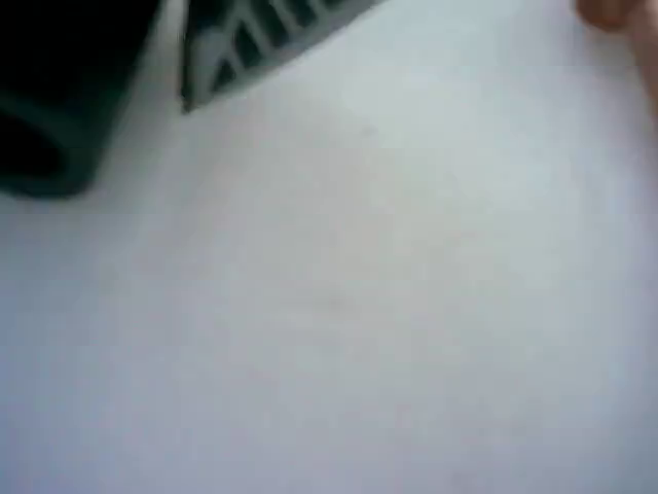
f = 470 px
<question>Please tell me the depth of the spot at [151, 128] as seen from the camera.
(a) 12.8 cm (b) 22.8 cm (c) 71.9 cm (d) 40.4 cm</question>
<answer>(a)</answer>
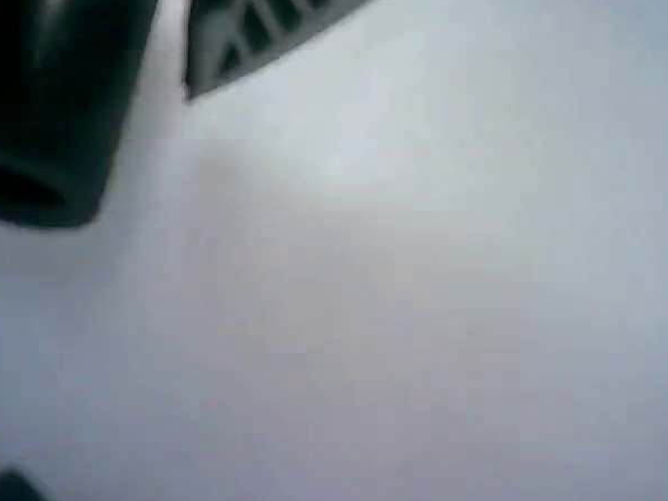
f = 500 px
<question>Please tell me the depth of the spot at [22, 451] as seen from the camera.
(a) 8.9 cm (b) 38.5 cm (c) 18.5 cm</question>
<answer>(c)</answer>
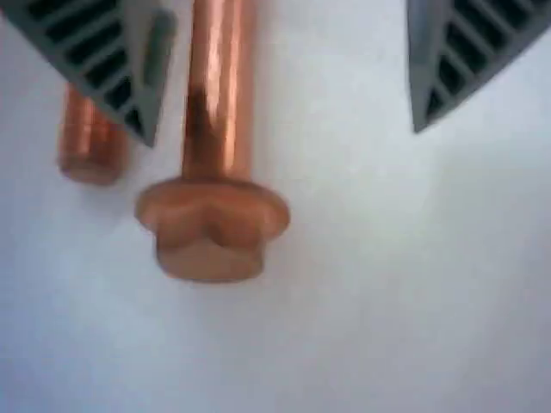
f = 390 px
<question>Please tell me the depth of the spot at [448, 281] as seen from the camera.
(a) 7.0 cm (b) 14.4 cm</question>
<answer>(b)</answer>
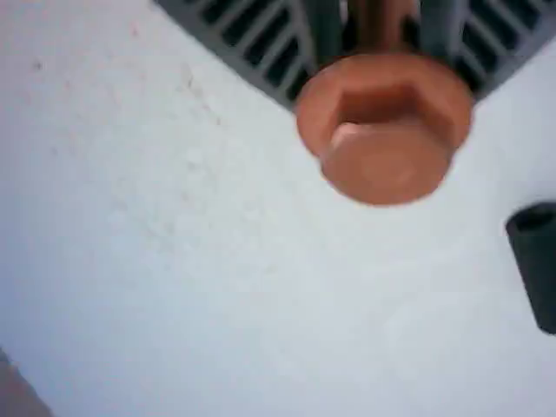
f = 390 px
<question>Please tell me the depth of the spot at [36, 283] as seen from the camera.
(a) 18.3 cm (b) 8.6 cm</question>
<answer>(a)</answer>
